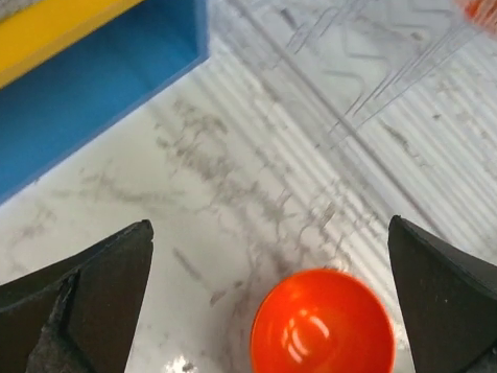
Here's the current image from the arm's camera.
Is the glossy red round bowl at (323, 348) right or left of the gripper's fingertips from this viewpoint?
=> right
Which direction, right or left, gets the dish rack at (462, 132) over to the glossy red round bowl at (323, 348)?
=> left
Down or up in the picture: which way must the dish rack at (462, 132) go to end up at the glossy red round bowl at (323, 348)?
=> down
